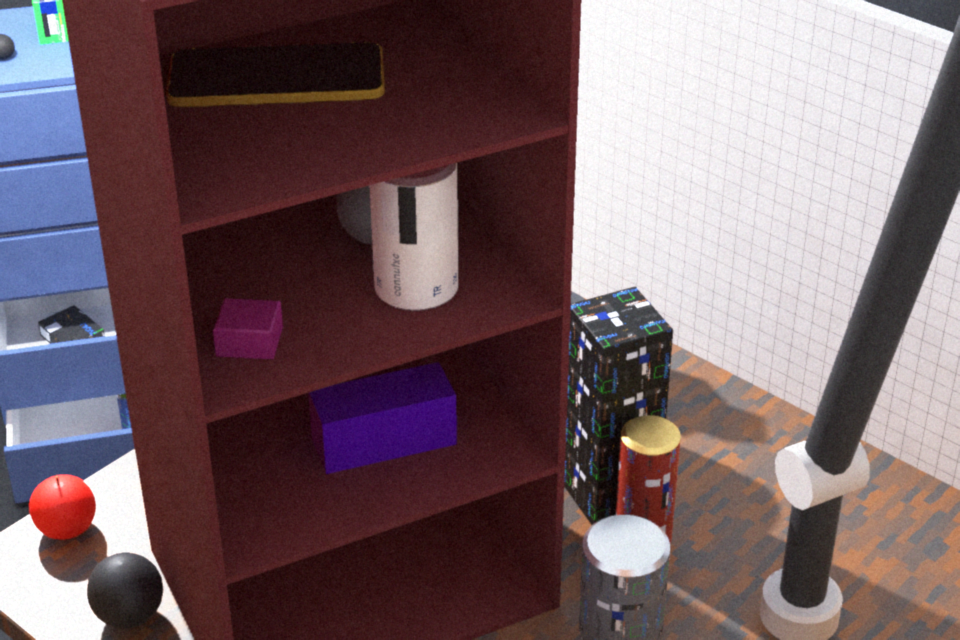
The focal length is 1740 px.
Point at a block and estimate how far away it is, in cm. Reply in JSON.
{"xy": [248, 328], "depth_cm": 129.2}
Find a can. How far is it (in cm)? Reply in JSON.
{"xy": [416, 239], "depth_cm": 130.8}
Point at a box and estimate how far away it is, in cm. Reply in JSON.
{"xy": [611, 389], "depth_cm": 154.1}
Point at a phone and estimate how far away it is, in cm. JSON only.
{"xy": [275, 74], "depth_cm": 130.0}
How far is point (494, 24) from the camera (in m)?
1.328
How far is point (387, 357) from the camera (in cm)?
130.8
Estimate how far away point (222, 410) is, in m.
1.259
